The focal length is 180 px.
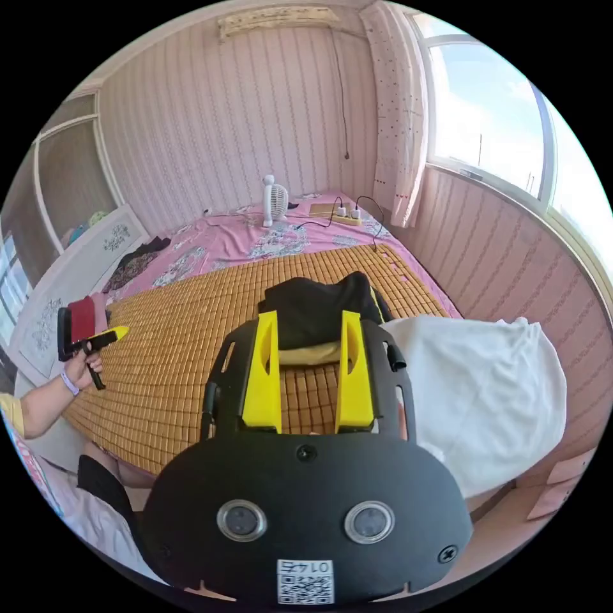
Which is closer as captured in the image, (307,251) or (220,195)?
(307,251)

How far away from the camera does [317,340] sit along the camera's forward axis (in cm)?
39.2

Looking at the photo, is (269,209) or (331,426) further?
(269,209)

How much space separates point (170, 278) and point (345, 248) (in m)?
0.898

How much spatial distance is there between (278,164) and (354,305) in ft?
5.104

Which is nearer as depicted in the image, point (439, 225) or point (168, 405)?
point (168, 405)

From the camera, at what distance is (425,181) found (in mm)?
947

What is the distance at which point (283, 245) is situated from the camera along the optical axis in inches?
32.08

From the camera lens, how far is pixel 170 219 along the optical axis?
4.415ft

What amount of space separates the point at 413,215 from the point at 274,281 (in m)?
1.305

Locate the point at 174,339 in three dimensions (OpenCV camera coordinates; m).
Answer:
(-0.456, 0.089, 0.506)

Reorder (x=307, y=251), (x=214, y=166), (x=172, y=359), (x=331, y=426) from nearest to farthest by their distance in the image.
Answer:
1. (x=331, y=426)
2. (x=172, y=359)
3. (x=307, y=251)
4. (x=214, y=166)

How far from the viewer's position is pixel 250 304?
0.572 meters

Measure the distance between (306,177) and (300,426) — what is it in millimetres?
1783

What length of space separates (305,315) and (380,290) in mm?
280

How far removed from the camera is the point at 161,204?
47.58 inches

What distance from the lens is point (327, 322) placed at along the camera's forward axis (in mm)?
407

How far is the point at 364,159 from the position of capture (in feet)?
4.153

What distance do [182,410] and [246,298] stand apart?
1.310 ft

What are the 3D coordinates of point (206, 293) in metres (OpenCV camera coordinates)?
(-0.400, -0.078, 0.639)

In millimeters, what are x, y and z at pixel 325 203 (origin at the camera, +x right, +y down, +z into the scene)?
(133, -825, 1197)

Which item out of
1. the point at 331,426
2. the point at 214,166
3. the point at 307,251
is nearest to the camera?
the point at 331,426

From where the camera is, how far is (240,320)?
52.4cm
